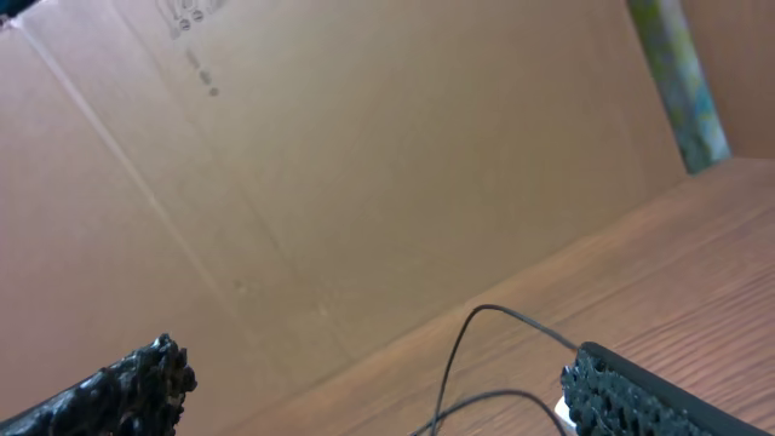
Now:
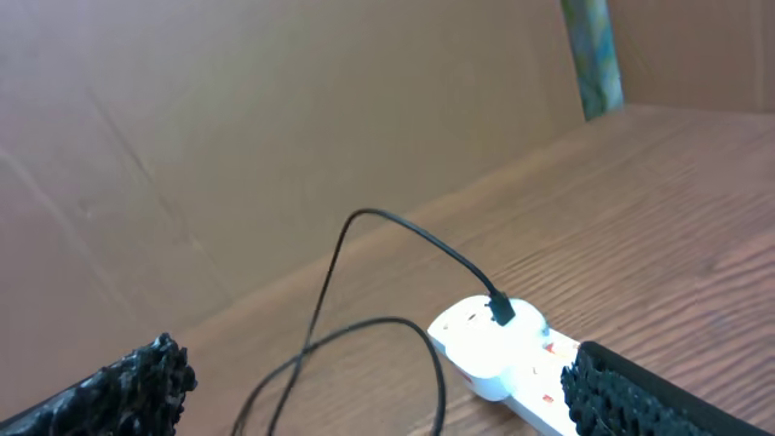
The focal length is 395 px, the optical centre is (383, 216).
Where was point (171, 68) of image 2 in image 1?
[304, 169]
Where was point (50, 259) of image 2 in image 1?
[213, 328]
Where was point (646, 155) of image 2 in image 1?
[763, 220]
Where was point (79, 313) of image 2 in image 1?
[233, 371]
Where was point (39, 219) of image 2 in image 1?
[206, 296]
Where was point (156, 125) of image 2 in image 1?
[293, 215]
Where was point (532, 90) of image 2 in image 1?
[627, 152]
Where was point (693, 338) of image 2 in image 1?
out of view
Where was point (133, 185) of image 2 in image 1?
[275, 265]
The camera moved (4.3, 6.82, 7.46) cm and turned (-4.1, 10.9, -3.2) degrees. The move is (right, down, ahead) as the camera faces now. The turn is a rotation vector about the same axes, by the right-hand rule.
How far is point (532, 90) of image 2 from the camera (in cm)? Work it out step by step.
In image 1: (627, 152)
Lens distortion: small
Corrected for the turn = (627, 152) rotated by (4.1, -10.9, 3.2) degrees = (539, 141)
Shift in y = 141 - 90 = 51 px
Pixels from centre = 141 - 216 = -75 px
Depth = (focal length * move down - pixels from centre * move ahead) / shift = (395 * 6.82 - (-75) * 7.46) / 51 = (2693.9 - (-559.5)) / 51 = 3253.4 / 51 = 63.8 cm
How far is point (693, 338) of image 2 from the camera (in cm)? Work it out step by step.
In image 1: out of view, so can't triangulate
Depth ~ 26.6 cm
